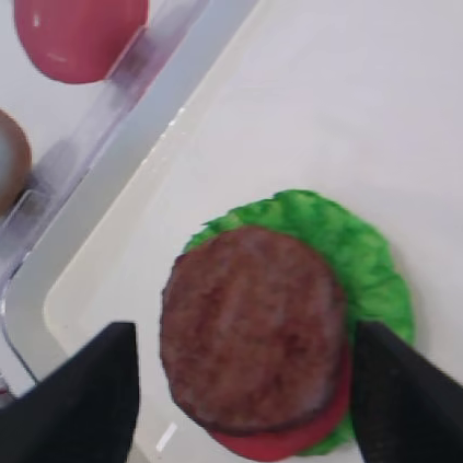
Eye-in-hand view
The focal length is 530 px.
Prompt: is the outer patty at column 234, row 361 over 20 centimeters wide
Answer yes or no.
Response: No.

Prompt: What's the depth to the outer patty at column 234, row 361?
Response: About 23.2 centimeters.

